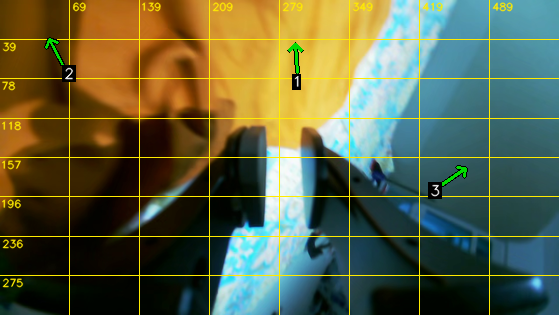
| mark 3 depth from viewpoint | 63.9 cm. |
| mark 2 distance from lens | 7.6 cm. |
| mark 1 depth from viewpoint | 17.4 cm. |
